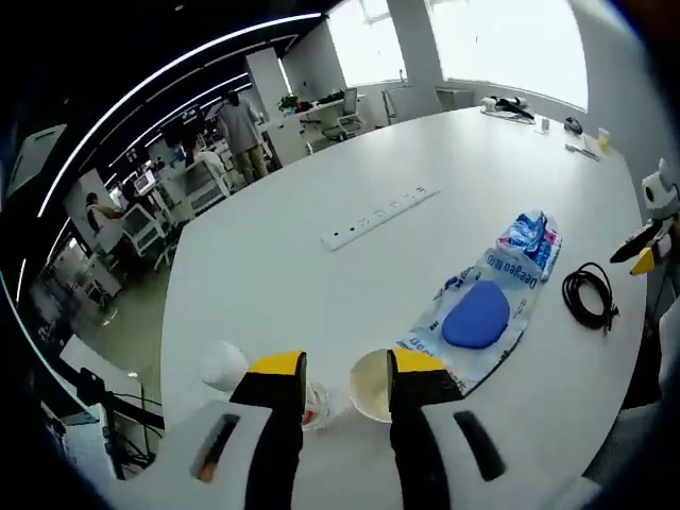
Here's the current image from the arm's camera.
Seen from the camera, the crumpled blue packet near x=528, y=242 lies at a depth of 286 millimetres.
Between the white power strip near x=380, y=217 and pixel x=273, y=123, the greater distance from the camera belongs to pixel x=273, y=123.
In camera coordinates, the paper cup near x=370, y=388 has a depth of 181 millimetres.
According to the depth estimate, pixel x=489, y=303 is 249 millimetres from the camera.
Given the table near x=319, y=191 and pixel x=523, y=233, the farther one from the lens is the table near x=319, y=191.
